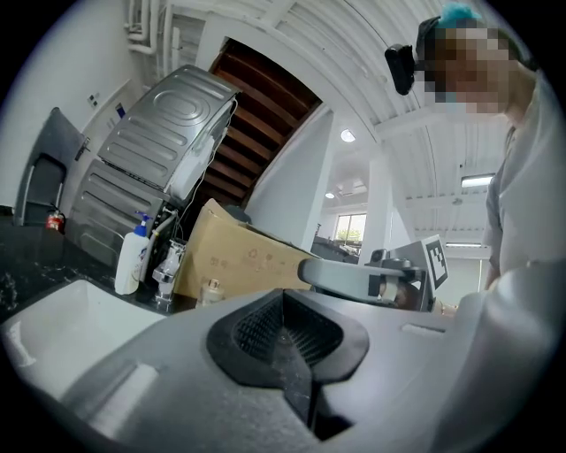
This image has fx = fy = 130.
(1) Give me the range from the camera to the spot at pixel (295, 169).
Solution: 1.38m
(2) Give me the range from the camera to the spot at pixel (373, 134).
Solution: 1.24m
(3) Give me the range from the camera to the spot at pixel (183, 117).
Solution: 0.51m
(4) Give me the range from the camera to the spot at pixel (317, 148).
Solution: 1.19m
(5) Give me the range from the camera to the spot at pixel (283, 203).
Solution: 1.30m
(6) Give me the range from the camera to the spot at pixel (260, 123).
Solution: 1.43m
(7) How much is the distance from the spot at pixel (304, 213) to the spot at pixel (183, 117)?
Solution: 0.98m
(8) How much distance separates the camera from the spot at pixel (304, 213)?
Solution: 0.97m
